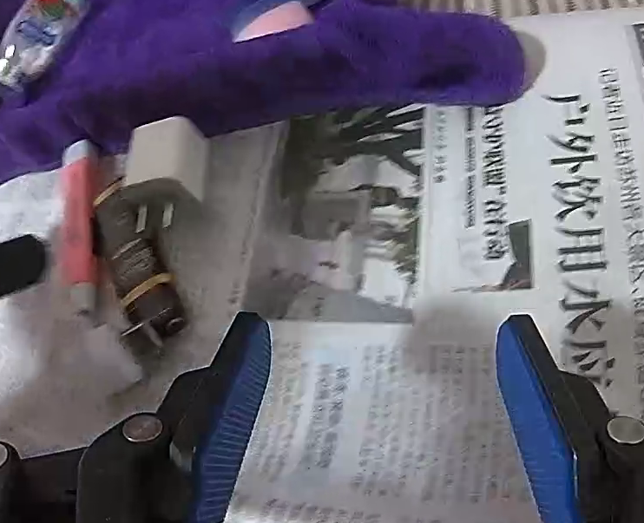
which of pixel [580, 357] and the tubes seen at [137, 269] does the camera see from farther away the tubes seen at [137, 269]
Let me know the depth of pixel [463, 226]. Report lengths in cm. ~16.6 centimeters
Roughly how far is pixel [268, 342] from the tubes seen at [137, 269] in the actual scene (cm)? ~9.2 centimeters
